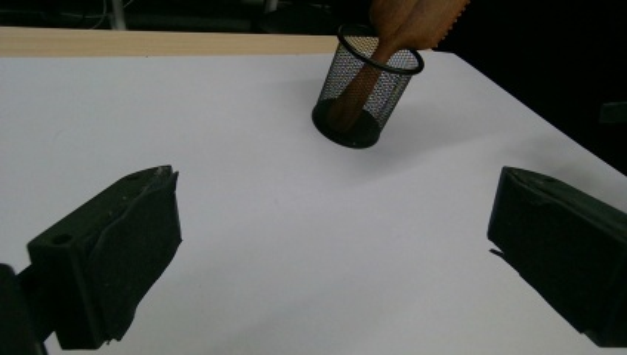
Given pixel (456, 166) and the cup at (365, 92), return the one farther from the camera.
Comparing the cup at (365, 92) and pixel (456, 166), the more distant object is pixel (456, 166).
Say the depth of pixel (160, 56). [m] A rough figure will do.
Pixel (160, 56) appears at a camera distance of 0.36 m.
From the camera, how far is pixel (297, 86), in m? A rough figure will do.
The z-distance from the camera to pixel (297, 86) is 0.41 m.
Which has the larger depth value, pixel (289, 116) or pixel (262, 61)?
Of pixel (289, 116) and pixel (262, 61), the more remote from the camera is pixel (262, 61).
